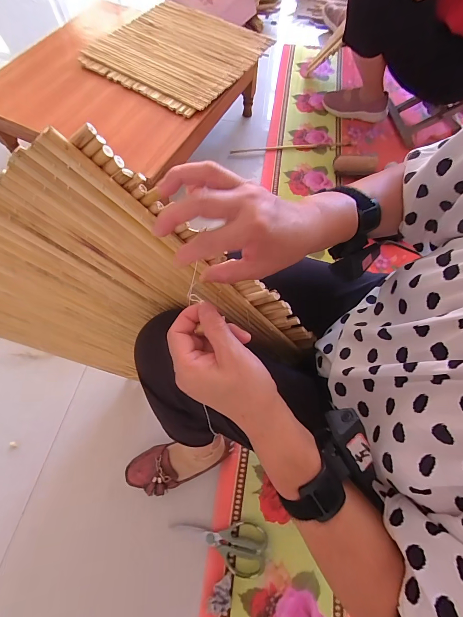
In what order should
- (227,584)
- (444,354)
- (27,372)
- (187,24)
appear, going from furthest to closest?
(187,24) > (27,372) > (227,584) > (444,354)

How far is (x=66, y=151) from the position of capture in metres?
0.211

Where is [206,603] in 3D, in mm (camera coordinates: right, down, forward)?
(-52, 603, 620)

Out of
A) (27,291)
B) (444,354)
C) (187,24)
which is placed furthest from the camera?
(187,24)

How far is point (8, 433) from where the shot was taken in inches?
28.90

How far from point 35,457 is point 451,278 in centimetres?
87.9

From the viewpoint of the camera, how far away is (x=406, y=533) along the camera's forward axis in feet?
0.820

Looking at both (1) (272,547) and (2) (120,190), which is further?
(1) (272,547)

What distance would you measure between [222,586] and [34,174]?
775 millimetres

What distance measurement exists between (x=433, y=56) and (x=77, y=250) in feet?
4.018

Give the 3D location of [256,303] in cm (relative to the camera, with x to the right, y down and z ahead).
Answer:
(3.3, -0.7, 38.1)

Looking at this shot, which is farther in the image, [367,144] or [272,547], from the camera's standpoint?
[367,144]

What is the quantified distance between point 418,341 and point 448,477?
108 millimetres

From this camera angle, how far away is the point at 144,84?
84.2cm

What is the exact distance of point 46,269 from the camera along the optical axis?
1.137 feet

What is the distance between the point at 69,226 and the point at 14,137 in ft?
3.172

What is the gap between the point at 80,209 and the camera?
0.853 ft

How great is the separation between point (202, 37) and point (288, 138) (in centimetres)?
42.7

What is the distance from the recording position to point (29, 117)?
787 mm

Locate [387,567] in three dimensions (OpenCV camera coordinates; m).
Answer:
(0.131, 0.218, 0.254)

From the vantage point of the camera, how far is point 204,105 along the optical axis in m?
0.812

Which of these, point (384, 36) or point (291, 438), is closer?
point (291, 438)

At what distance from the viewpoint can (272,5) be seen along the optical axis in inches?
52.77
